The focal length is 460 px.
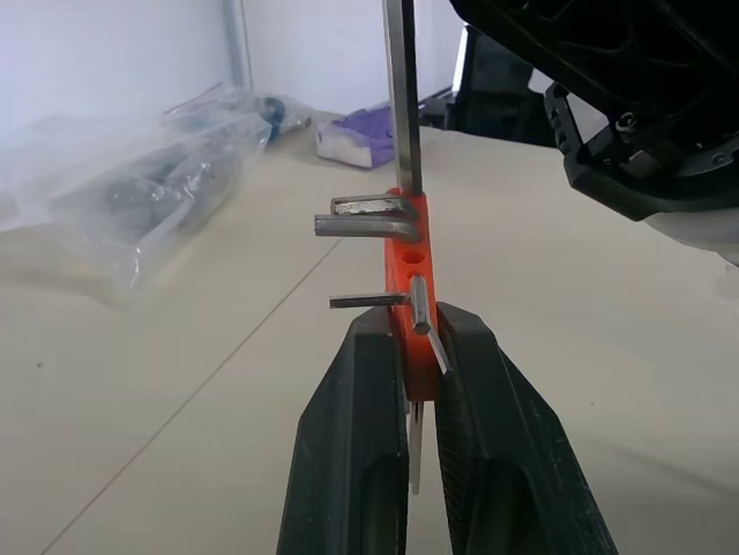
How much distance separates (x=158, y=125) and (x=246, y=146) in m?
0.13

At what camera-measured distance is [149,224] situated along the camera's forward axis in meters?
0.39

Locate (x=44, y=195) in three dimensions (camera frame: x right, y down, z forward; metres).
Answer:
(-0.278, -0.072, 0.383)

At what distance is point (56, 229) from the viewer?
351mm

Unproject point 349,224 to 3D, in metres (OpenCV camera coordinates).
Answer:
(-0.004, -0.011, 0.091)

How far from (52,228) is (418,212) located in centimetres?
36.5

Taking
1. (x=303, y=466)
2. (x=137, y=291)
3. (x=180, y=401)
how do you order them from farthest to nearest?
(x=137, y=291) > (x=180, y=401) > (x=303, y=466)

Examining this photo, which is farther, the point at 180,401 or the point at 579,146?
the point at 180,401

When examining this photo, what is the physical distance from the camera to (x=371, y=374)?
0.221 ft

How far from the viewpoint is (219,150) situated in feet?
1.56

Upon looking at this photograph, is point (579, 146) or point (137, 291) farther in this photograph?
point (137, 291)

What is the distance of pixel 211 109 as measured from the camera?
0.65 m

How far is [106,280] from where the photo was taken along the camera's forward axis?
370 millimetres

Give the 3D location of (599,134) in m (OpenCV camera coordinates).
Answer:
(0.053, -0.034, 0.105)

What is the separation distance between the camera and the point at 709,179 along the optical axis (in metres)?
0.10

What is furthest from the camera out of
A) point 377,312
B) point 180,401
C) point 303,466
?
point 180,401

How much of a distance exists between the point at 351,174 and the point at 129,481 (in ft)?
1.35

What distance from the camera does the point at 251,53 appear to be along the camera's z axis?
3.200 ft

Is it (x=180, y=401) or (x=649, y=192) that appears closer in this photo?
(x=649, y=192)

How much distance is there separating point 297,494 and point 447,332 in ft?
0.12

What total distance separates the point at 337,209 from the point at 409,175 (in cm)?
1.7

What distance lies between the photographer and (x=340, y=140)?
56.1 centimetres
